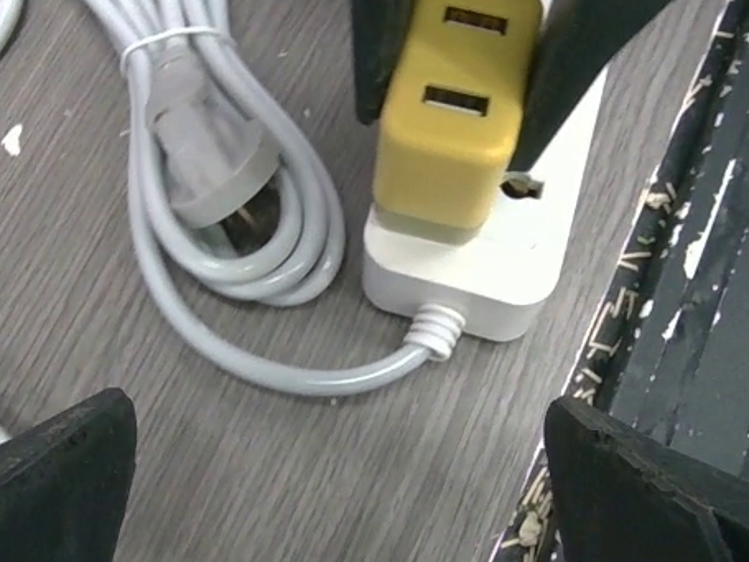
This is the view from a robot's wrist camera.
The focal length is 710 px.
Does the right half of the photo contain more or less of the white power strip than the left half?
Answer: More.
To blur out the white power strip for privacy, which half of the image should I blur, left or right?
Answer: Right.
